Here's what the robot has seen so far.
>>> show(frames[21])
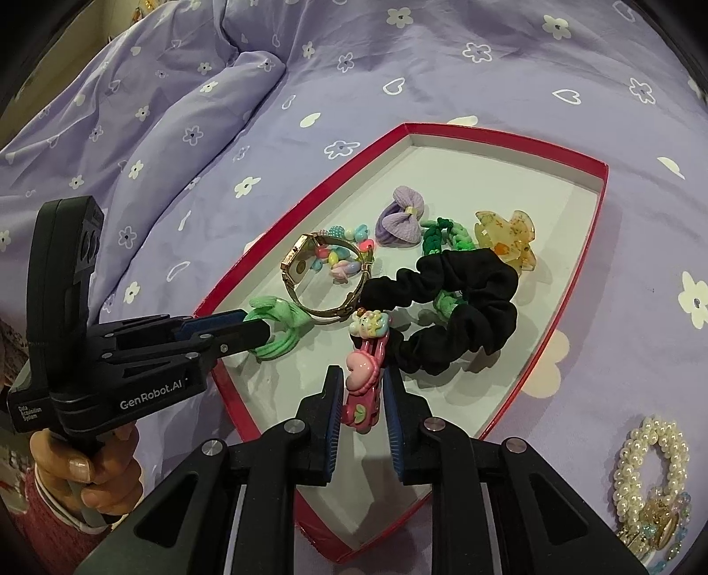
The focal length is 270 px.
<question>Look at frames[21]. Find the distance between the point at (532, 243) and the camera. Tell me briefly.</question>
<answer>Roughly 147 millimetres from the viewpoint.</answer>
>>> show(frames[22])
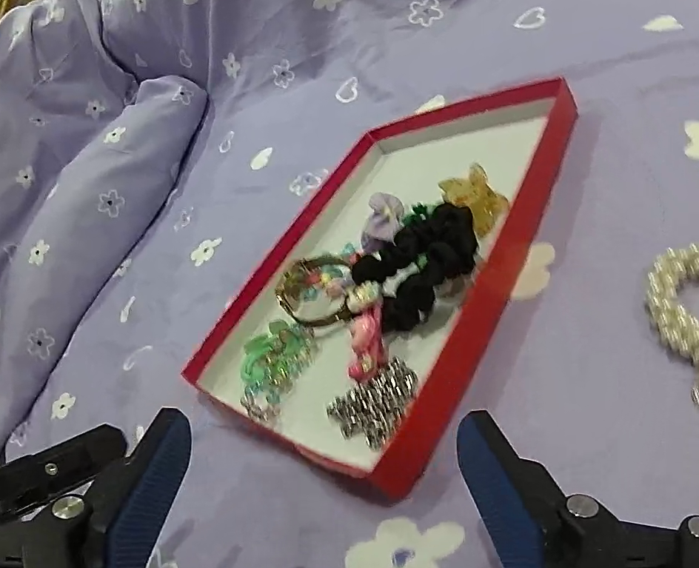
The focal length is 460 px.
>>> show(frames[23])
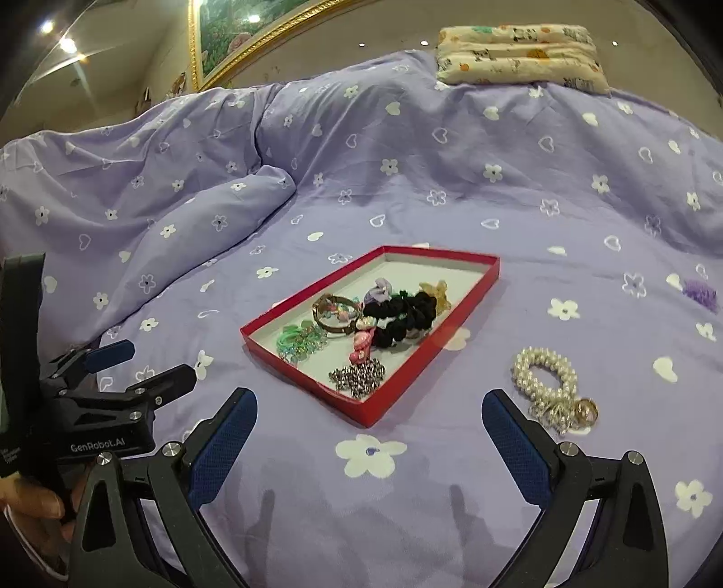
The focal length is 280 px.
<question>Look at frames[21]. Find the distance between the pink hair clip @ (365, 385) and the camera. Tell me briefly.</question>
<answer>Depth: 122 millimetres.</answer>
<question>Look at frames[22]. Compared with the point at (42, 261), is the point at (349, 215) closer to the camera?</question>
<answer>Yes.</answer>
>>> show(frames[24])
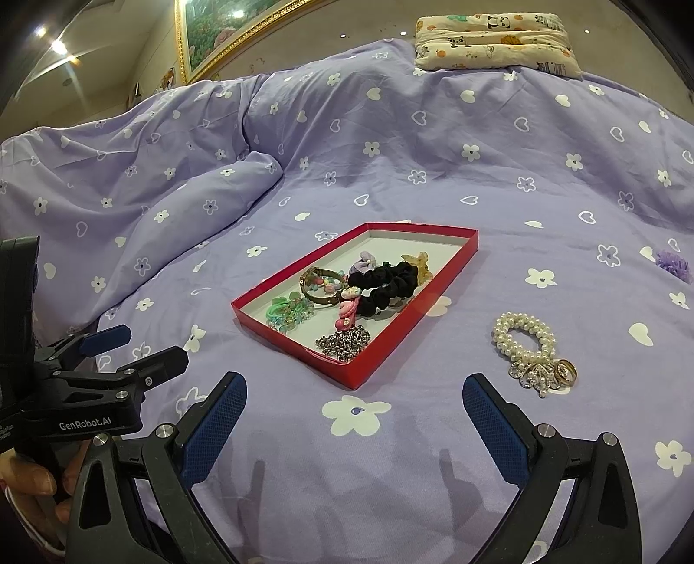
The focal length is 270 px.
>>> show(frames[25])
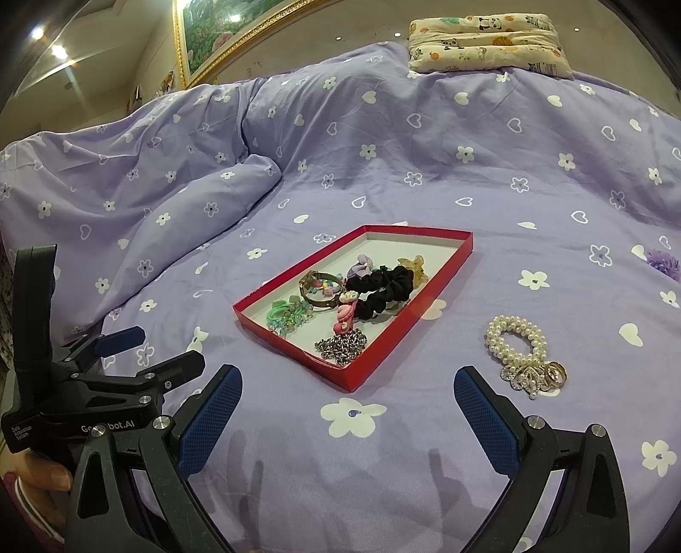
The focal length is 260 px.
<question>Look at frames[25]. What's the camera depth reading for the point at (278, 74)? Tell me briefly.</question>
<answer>Roughly 760 millimetres from the viewpoint.</answer>
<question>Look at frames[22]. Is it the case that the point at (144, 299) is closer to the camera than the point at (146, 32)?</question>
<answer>Yes.</answer>
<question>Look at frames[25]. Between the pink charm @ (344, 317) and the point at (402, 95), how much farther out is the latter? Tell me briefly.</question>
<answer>By about 226 millimetres.</answer>
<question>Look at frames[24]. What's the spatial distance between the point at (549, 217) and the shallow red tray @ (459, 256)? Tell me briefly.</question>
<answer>About 244 millimetres apart.</answer>
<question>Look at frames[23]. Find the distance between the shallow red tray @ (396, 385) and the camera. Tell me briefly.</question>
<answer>That's 208 millimetres.</answer>
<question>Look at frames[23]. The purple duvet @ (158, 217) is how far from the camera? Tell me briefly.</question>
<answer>Looks like 605 millimetres.</answer>
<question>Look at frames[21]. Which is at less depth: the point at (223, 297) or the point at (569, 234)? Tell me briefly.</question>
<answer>Closer: the point at (569, 234)</answer>
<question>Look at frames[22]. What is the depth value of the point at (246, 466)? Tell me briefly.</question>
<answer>About 231 millimetres from the camera.</answer>
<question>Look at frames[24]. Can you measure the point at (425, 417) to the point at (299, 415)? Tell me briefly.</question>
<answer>Roughly 84 millimetres in a straight line.</answer>
